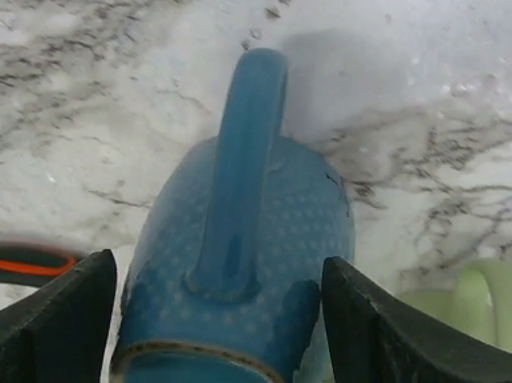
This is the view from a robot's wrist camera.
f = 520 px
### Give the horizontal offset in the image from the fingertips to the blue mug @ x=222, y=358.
0.2 cm to the right

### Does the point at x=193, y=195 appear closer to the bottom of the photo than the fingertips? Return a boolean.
false

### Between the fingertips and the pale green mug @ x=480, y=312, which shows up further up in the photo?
the fingertips

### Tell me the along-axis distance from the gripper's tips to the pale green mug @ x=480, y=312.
1.6 cm

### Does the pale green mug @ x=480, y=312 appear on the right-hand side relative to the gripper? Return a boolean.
true

